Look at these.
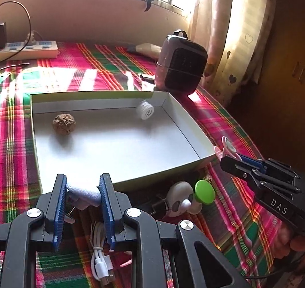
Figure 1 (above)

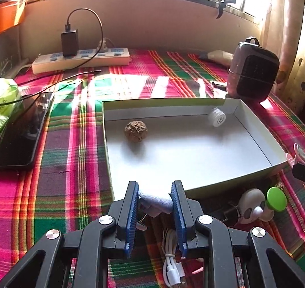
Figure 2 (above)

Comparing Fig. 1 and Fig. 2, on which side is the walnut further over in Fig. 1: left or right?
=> left
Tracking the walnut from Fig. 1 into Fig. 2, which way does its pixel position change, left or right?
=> right
